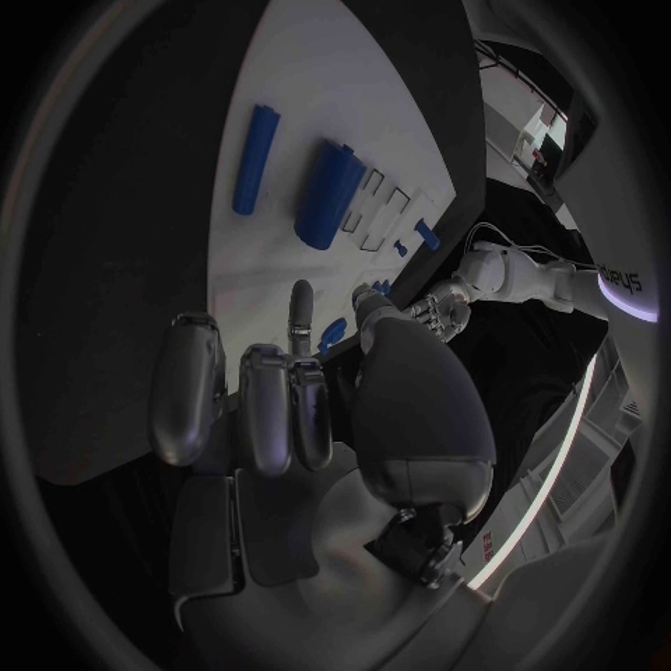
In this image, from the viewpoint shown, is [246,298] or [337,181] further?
[246,298]

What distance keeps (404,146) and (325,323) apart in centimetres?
24.1

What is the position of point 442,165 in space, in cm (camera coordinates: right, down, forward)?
(15.4, -18.6, 19.1)

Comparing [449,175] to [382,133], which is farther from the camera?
[449,175]

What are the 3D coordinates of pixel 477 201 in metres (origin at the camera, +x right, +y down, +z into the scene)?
(0.424, -0.306, 0.390)

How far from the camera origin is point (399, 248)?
260mm

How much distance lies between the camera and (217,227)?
10.2 centimetres

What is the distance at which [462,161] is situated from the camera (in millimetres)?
207

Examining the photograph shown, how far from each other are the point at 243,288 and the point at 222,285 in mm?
17

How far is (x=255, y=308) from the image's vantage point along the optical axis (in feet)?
0.539

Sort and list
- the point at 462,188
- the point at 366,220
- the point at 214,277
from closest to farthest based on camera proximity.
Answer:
1. the point at 214,277
2. the point at 366,220
3. the point at 462,188

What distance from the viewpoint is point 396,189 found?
0.154m

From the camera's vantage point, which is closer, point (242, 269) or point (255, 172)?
point (255, 172)

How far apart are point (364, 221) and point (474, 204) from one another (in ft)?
1.586

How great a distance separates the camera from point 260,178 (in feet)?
0.282

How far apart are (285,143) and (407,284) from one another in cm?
48.0

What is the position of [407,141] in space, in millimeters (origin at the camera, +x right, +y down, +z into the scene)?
(75, -151, 137)

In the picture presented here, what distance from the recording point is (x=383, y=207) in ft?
0.551

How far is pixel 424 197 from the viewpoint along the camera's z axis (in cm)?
22.1

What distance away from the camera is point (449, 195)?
0.867 feet

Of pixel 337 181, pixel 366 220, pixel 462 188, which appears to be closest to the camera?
pixel 337 181

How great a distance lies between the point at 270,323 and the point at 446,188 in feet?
1.053

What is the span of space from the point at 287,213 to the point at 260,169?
0.159 feet
